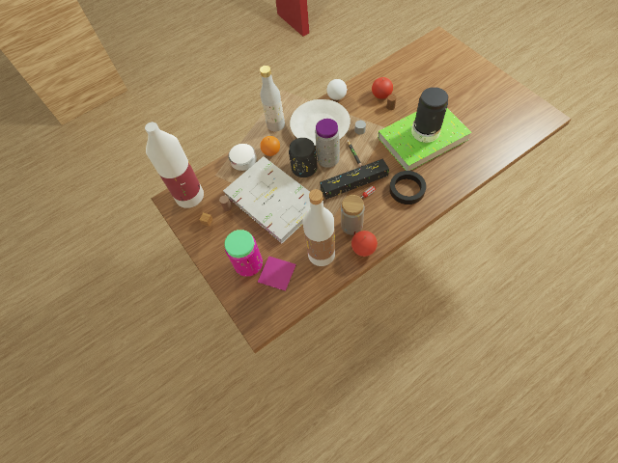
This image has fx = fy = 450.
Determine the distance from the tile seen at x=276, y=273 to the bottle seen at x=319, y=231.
0.23 m
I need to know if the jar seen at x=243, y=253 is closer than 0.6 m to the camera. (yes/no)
no
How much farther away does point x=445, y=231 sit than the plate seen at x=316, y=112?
0.61 m
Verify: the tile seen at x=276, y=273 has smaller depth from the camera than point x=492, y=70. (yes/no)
yes
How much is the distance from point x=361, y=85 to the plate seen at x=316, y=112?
0.20 m
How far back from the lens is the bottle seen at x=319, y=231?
1.06 m
